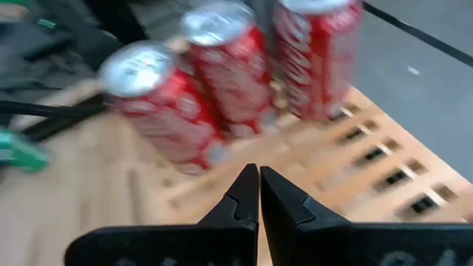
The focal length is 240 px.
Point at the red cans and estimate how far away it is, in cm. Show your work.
Position in the image: (230, 74)
Edges: (197, 76), (266, 62)
Span in pixels = sqrt((266 - 197)^2 + (76 - 62)^2) = 70 px
Real span ≈ 5.6 cm
Distance = focal length * real span / span in pixels = 240 * 5.6 / 70 = 19.2 cm
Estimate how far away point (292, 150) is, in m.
0.245
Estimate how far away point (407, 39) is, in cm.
166.3
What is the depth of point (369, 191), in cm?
20.7
